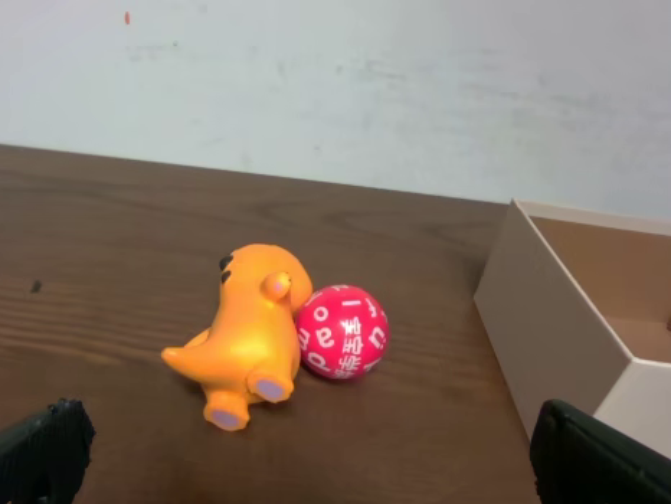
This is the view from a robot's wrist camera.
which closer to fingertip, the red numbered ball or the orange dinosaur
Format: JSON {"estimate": "orange dinosaur"}
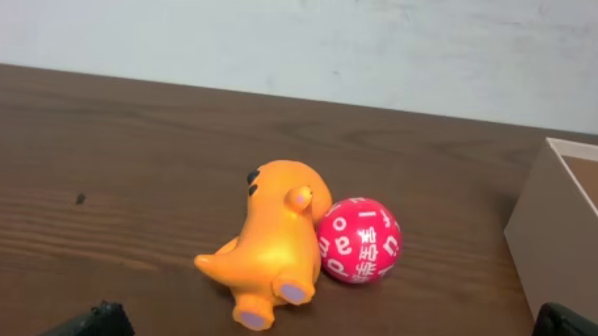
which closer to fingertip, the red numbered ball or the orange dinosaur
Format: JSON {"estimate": "orange dinosaur"}
